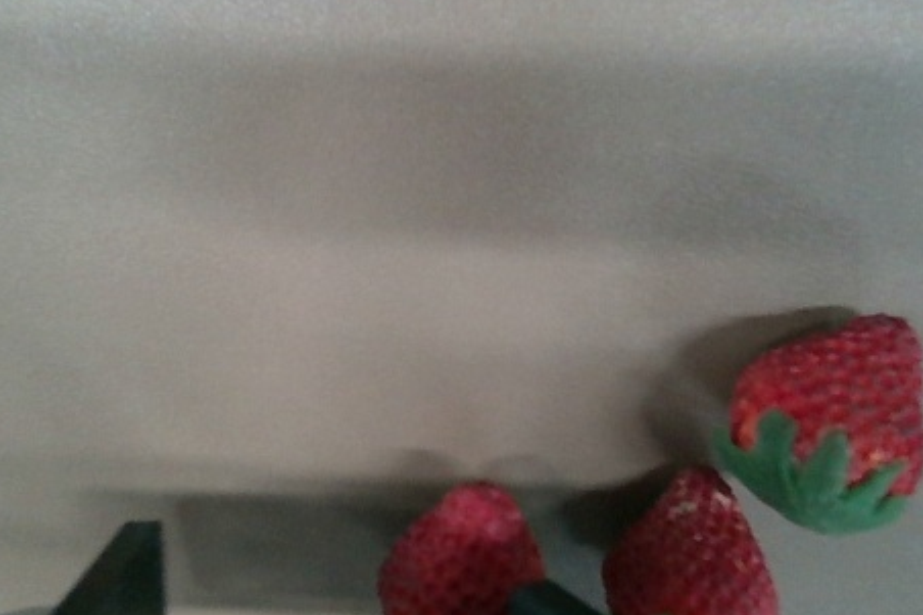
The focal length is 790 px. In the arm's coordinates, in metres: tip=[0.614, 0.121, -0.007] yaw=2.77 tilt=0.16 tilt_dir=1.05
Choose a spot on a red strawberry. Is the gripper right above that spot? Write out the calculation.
Red strawberry: pixel (450, 577)
Where the gripper would land: (355, 556)
Error right in the picture ≈ 0.019 m
Error up in the picture ≈ 0.011 m (measured in the arm's xy plane; from this camera angle, the point appears below the landing spot)
Picture right, in the arm's axes = (cos(yaw), sin(yaw)) = (cos(2.77), sin(2.77)) = (-0.932, 0.363)
Picture up, in the arm's axes = (-sin(yaw), cos(yaw)) = (-0.363, -0.932)
Move = error right × picture right + error up × picture up = 0.019 × (-0.932, 0.363) + 0.011 × (-0.363, -0.932) = (-0.022, -0.003) m
Goal = tip + move = (0.614, 0.121) + (-0.022, -0.003) = (0.592, 0.118) m
Length of the move = √((-0.022)² + (-0.003)²) = 0.022 m
Lined up (within 0.02 m)? 0.022 ≥ 0.02, so no
